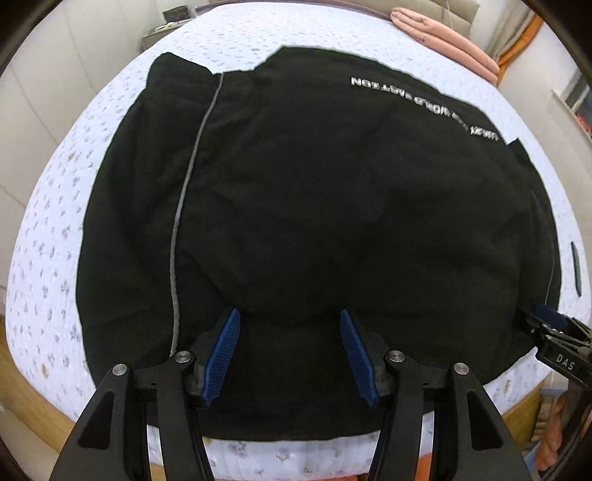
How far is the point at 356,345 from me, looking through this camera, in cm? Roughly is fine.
About 9 cm
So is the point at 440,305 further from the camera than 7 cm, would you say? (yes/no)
Yes
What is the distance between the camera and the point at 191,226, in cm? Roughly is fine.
About 12 cm
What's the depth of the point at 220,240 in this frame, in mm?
About 121 mm
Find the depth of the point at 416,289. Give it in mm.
About 119 mm
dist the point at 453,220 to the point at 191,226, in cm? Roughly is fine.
About 17 cm
